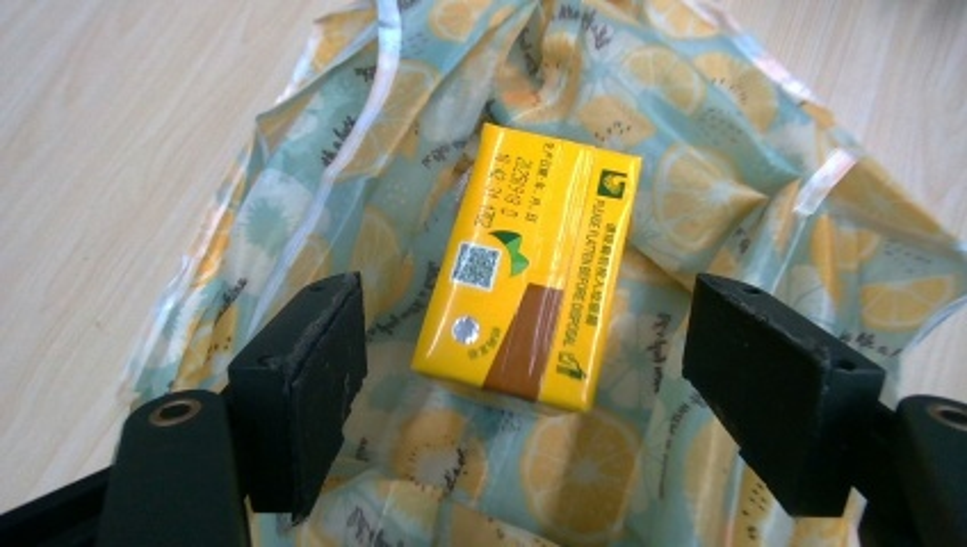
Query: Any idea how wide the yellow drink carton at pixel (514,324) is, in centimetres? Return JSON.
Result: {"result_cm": 3.8}
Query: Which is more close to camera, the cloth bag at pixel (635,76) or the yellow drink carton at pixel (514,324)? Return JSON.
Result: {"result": "yellow drink carton"}
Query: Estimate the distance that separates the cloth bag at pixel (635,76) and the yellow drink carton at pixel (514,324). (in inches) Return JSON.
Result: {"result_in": 5.1}
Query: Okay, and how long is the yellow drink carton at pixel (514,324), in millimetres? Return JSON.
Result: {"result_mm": 62}
